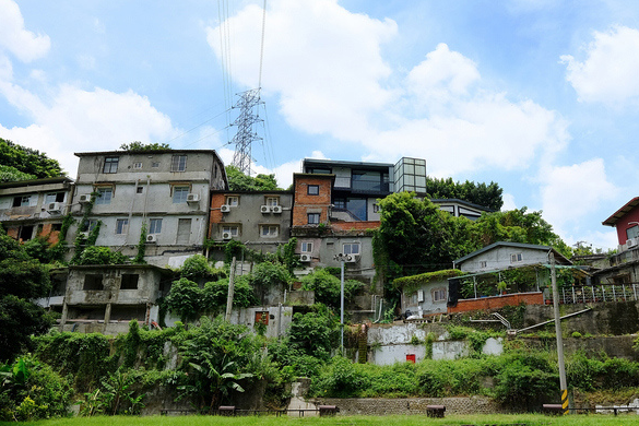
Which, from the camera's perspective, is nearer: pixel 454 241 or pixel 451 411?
pixel 451 411

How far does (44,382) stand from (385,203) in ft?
84.1

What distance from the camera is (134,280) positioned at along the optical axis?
1620 inches

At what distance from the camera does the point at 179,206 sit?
1884 inches

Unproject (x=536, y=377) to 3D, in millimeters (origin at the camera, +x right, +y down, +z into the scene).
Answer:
(9744, 7359, 25925)

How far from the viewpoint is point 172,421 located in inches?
916

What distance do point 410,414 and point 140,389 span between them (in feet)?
45.8

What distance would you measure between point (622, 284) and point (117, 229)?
37.4m

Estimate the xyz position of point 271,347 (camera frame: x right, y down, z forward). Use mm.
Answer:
(-2573, 7311, 32255)

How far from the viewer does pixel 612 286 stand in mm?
33744

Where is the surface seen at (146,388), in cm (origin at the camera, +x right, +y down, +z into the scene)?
(-876, 892, 3077)

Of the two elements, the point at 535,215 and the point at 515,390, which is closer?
the point at 515,390

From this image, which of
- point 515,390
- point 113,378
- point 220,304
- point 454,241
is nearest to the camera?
point 515,390

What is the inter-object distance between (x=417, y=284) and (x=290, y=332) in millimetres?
10908

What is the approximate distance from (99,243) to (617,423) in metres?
39.3

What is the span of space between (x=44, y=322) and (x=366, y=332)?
18214 millimetres

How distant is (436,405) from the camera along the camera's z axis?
26.2m

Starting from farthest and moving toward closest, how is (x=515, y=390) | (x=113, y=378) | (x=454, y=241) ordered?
(x=454, y=241) → (x=113, y=378) → (x=515, y=390)

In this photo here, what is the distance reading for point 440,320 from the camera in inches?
1365

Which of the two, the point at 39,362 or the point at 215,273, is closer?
the point at 39,362

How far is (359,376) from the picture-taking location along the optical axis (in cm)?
2957

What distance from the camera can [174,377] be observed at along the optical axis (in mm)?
30133

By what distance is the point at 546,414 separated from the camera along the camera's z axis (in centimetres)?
2389
